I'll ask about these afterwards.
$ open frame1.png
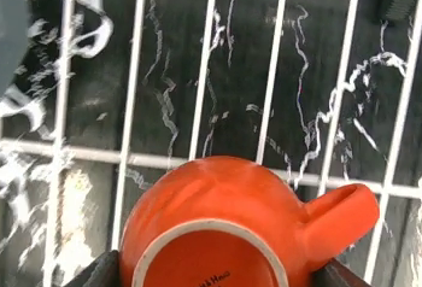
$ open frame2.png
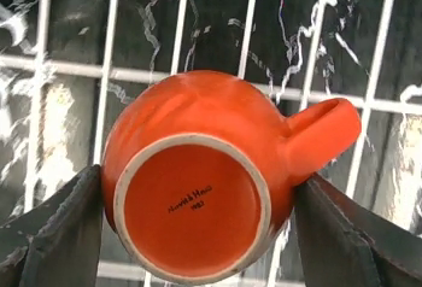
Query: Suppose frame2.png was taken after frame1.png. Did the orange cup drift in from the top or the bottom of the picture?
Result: The bottom
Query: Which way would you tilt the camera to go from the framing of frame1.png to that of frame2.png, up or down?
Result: Down
